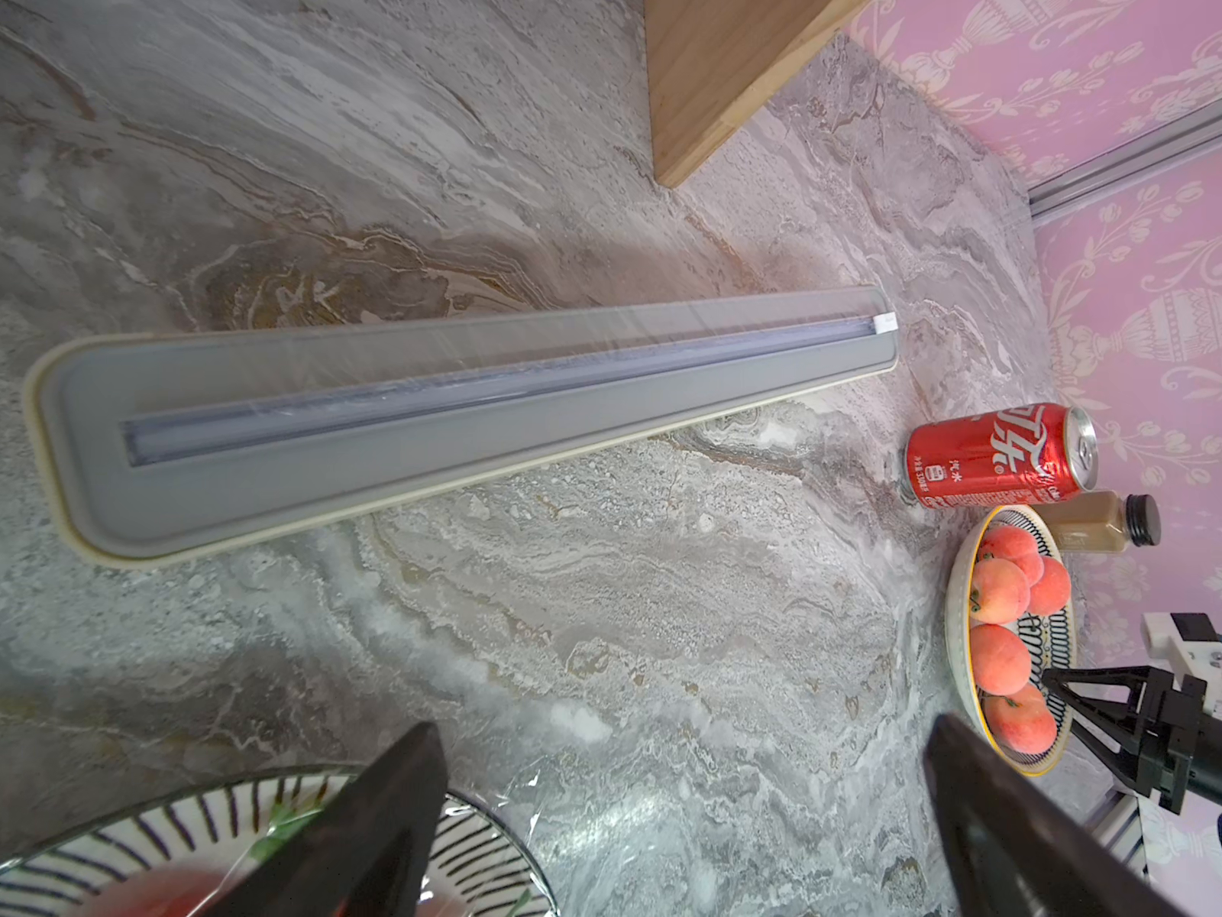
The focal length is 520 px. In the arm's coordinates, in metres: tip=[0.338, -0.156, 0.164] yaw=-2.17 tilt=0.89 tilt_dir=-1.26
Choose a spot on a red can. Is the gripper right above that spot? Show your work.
Red can: at (992, 456)
Going straight down, the gripper lands at: (470, 638)
Gap right in the picture ≈ 0.321 m
Gap up in the picture ≈ 0.094 m
Picture right, in the arm's axes = (cos(yaw), sin(yaw)) = (cos(-2.17), sin(-2.17)) = (-0.564, -0.826)
Picture up, in the arm's axes = (-sin(yaw), cos(yaw)) = (0.826, -0.564)
Move = gap right × picture right + gap up × picture up = 0.321 × (-0.564, -0.826) + 0.094 × (0.826, -0.564) = (-0.103, -0.318) m
New position = tip + move = (0.338, -0.156) + (-0.103, -0.318) = (0.235, -0.474) m
Distance to move = √((-0.103)² + (-0.318)²) = 0.334 m
Lined up (within 0.02 m)? 0.334 ≥ 0.02, so no
